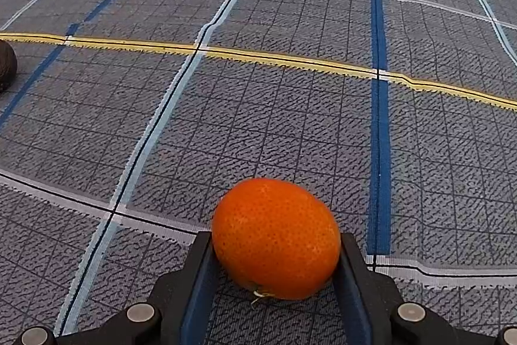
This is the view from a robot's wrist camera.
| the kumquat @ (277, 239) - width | 3.7 cm |
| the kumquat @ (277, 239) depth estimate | 9.5 cm |
